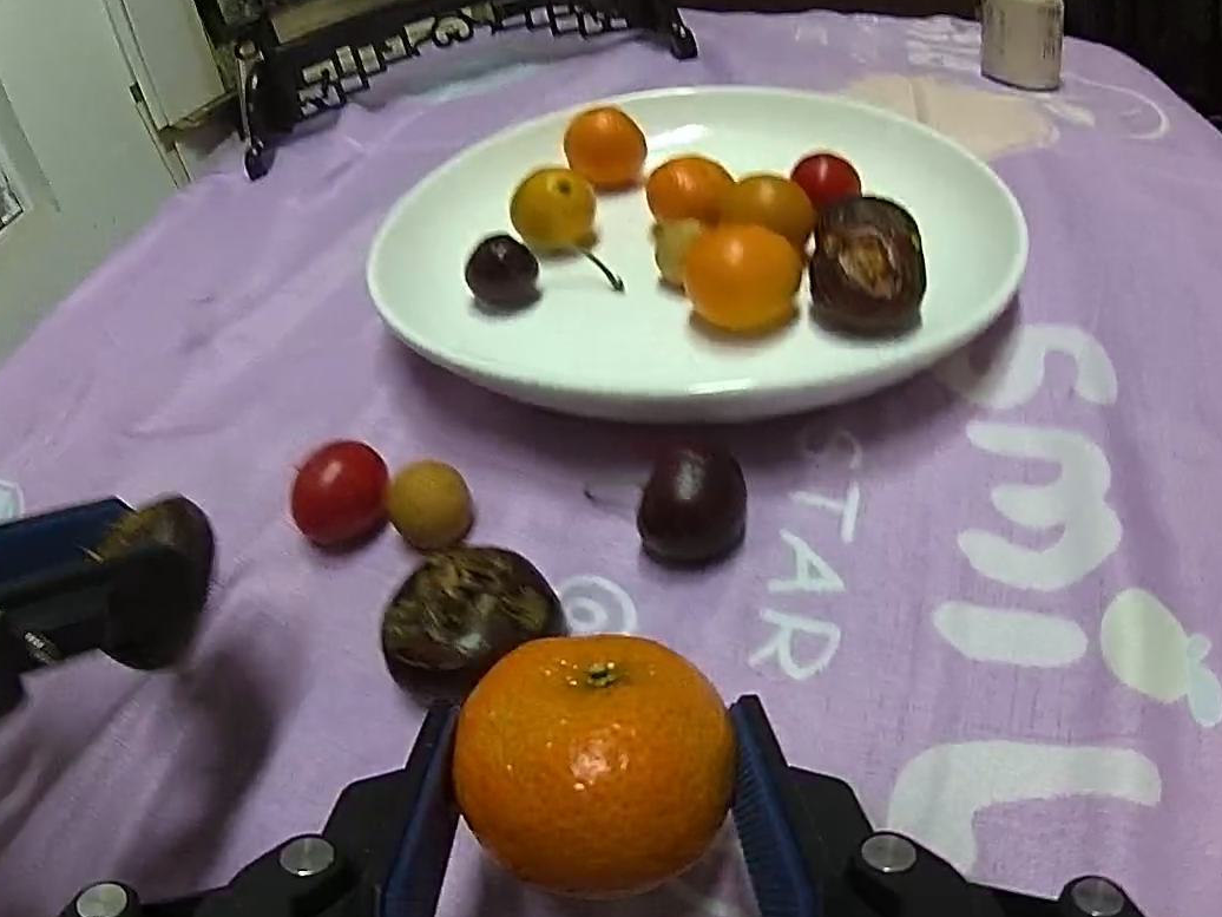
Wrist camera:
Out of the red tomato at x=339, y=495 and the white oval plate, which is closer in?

red tomato

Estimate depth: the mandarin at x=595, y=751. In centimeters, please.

9.8

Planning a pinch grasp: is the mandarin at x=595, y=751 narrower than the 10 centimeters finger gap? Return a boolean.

True

